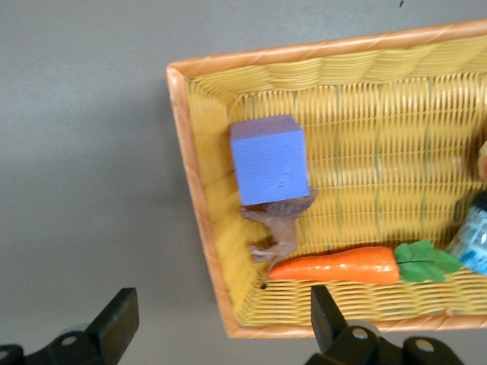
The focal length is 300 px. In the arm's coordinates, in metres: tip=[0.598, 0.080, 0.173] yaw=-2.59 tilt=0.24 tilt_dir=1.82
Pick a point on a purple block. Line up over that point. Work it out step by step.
Purple block: at (268, 144)
Spot straight below the gripper: (244, 185)
Gap right in the picture ≈ 0.024 m
Gap up in the picture ≈ 0.060 m
Picture right, in the arm's axes = (cos(yaw), sin(yaw)) = (cos(-2.59), sin(-2.59)) = (-0.852, -0.524)
Picture up, in the arm's axes = (-sin(yaw), cos(yaw)) = (0.524, -0.852)
Move = gap right × picture right + gap up × picture up = 0.024 × (-0.852, -0.524) + 0.060 × (0.524, -0.852) = (0.011, -0.064) m
New position = tip + move = (0.598, 0.080) + (0.011, -0.064) = (0.609, 0.016) m
Distance to move = √(0.011² + (-0.064)²) = 0.065 m
Lined up to begin with (within 0.02 m)? 0.065 ≥ 0.02, so no
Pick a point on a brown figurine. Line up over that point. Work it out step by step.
Brown figurine: at (279, 214)
Spot straight below the gripper: (244, 185)
Gap right in the picture ≈ 0.038 m
Gap up in the picture ≈ -0.019 m
Picture right, in the arm's axes = (cos(yaw), sin(yaw)) = (cos(-2.59), sin(-2.59)) = (-0.852, -0.524)
Picture up, in the arm's axes = (-sin(yaw), cos(yaw)) = (0.524, -0.852)
Move = gap right × picture right + gap up × picture up = 0.038 × (-0.852, -0.524) + (-0.019) × (0.524, -0.852) = (-0.042, -0.004) m
New position = tip + move = (0.598, 0.080) + (-0.042, -0.004) = (0.556, 0.076) m
Distance to move = √((-0.042)² + (-0.004)²) = 0.042 m
Lined up to begin with (within 0.02 m)? 0.042 ≥ 0.02, so no
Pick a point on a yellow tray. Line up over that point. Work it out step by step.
Yellow tray: at (389, 106)
Spot straight below the gripper: (244, 185)
Gap right in the picture ≈ 0.143 m
Gap up in the picture ≈ 0.084 m
Picture right, in the arm's axes = (cos(yaw), sin(yaw)) = (cos(-2.59), sin(-2.59)) = (-0.852, -0.524)
Picture up, in the arm's axes = (-sin(yaw), cos(yaw)) = (0.524, -0.852)
Move = gap right × picture right + gap up × picture up = 0.143 × (-0.852, -0.524) + 0.084 × (0.524, -0.852) = (-0.078, -0.147) m
New position = tip + move = (0.598, 0.080) + (-0.078, -0.147) = (0.520, -0.067) m
Distance to move = √((-0.078)² + (-0.147)²) = 0.166 m
Lined up to begin with (within 0.02 m)? 0.166 ≥ 0.02, so no
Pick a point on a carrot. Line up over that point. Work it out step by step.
Carrot: at (373, 265)
Spot straight below the gripper: (244, 185)
Gap right in the picture ≈ 0.139 m
Gap up in the picture ≈ -0.079 m
Picture right, in the arm's axes = (cos(yaw), sin(yaw)) = (cos(-2.59), sin(-2.59)) = (-0.852, -0.524)
Picture up, in the arm's axes = (-sin(yaw), cos(yaw)) = (0.524, -0.852)
Move = gap right × picture right + gap up × picture up = 0.139 × (-0.852, -0.524) + (-0.079) × (0.524, -0.852) = (-0.160, -0.006) m
New position = tip + move = (0.598, 0.080) + (-0.160, -0.006) = (0.438, 0.074) m
Distance to move = √((-0.160)² + (-0.006)²) = 0.160 m
Lined up to begin with (within 0.02 m)? 0.160 ≥ 0.02, so no
